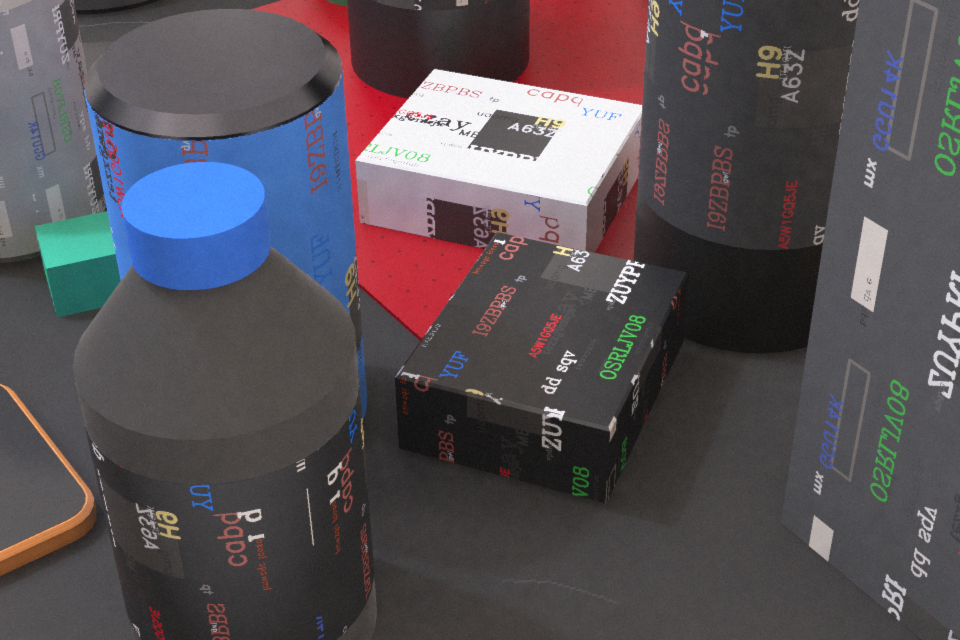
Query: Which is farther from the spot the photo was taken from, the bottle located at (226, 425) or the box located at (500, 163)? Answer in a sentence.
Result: Between the box located at (500, 163) and the bottle located at (226, 425), the one that lies farther from the camera is the box.
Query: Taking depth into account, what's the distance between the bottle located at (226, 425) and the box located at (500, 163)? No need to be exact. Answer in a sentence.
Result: The direct distance between the bottle located at (226, 425) and the box located at (500, 163) works out to 226 mm.
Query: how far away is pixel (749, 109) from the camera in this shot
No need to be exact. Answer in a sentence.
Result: The estimated depth of pixel (749, 109) from the camera is 430 mm.
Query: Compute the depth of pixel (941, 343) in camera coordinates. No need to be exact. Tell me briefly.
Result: The camera sees pixel (941, 343) at a depth of 344 mm.
